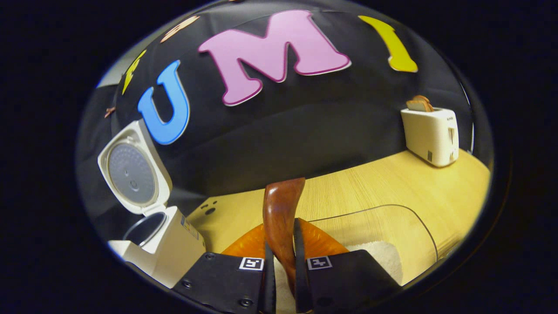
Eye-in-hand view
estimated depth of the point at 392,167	35.0 cm
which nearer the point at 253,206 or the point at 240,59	The point at 240,59
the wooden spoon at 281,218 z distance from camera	8.5 cm
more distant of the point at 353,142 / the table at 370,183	The point at 353,142
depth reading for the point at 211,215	49.5 cm
